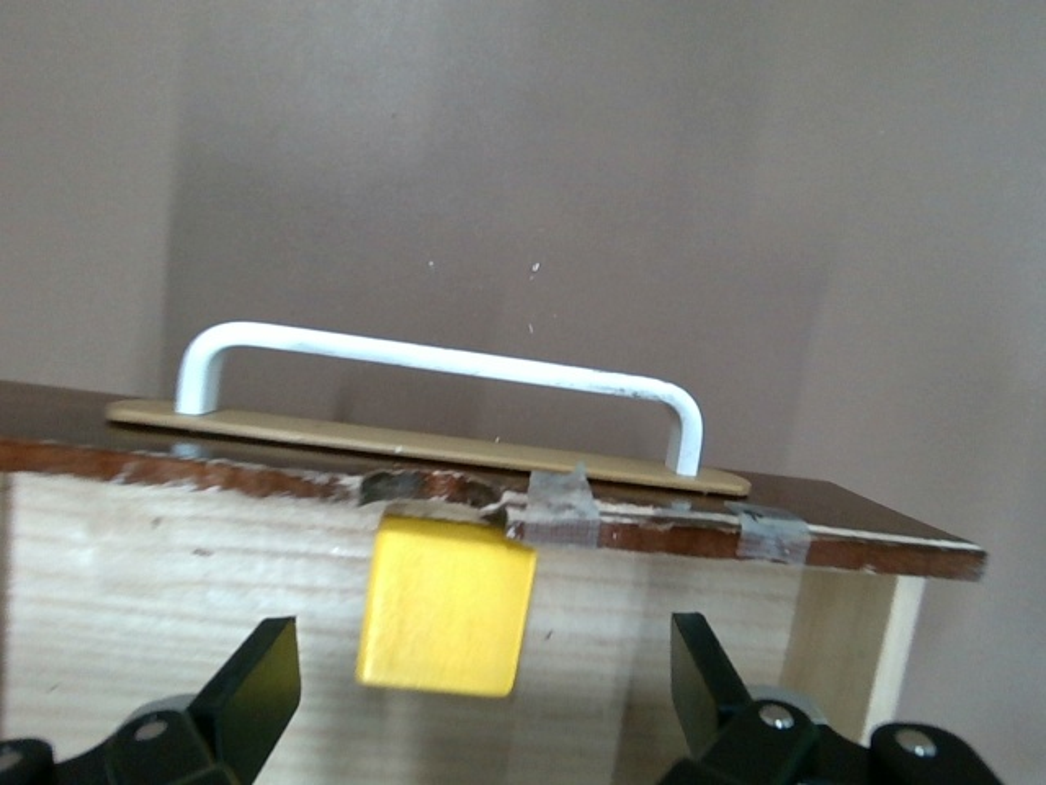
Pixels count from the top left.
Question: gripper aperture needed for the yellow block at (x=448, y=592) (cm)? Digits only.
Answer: 4.7

